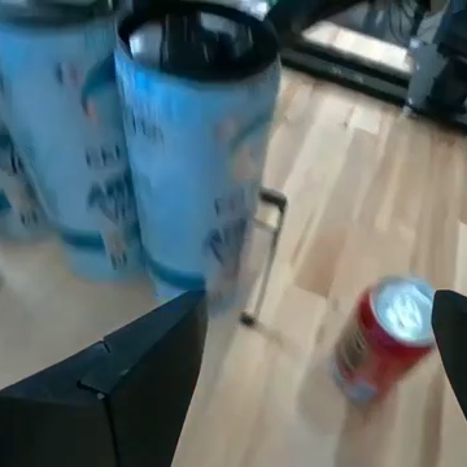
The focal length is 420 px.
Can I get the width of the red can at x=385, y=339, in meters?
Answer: about 0.057m
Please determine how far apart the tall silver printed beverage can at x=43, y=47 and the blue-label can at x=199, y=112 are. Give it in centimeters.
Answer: about 5.5cm
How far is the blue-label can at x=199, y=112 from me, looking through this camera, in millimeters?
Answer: about 129mm
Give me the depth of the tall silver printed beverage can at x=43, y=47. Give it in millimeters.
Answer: about 131mm
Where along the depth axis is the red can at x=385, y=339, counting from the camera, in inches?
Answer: about 11.5in
